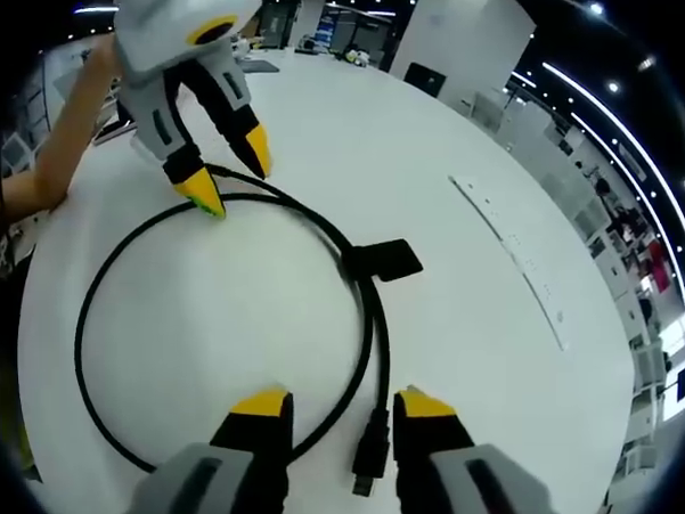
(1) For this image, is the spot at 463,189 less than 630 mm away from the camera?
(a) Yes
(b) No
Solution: a
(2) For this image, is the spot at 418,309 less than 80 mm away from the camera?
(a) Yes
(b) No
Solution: b
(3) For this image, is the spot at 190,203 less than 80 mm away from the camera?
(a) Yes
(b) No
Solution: b
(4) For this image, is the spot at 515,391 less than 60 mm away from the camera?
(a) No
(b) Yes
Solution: a
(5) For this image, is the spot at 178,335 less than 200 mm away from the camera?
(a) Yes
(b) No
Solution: a
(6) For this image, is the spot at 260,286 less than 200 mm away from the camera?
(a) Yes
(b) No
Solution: a
